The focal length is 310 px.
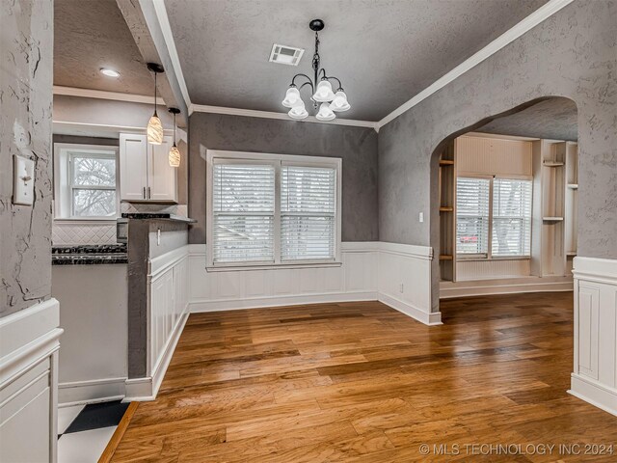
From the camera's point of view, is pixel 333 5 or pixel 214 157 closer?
pixel 333 5

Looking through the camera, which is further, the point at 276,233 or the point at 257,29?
the point at 276,233

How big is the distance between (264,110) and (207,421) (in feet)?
12.1

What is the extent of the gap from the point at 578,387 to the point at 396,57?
3.01 metres

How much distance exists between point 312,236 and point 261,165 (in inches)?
49.7

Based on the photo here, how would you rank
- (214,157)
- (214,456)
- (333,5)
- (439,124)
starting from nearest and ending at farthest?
(214,456) → (333,5) → (439,124) → (214,157)

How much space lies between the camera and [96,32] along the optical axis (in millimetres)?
2543

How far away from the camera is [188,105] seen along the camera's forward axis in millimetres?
3951

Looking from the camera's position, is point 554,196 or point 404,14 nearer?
point 404,14

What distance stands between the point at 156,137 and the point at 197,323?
219cm

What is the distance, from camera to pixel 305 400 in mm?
2035

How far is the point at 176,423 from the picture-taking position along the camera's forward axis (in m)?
1.79

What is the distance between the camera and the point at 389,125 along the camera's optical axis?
14.5 feet

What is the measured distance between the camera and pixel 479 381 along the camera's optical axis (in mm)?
2285

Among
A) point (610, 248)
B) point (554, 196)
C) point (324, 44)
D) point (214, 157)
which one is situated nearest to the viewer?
point (610, 248)

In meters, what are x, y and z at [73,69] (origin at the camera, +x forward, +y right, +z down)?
(3.15, -2.42, -1.67)

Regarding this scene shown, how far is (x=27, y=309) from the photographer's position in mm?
793

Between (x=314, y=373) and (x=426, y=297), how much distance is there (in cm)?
189

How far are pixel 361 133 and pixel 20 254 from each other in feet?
14.7

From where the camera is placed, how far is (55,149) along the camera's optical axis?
3.92 metres

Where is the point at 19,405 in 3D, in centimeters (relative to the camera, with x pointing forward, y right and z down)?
(77, -73, 44)

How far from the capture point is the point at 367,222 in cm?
473

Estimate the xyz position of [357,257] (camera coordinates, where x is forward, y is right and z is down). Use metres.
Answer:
(4.69, 0.75, 0.39)
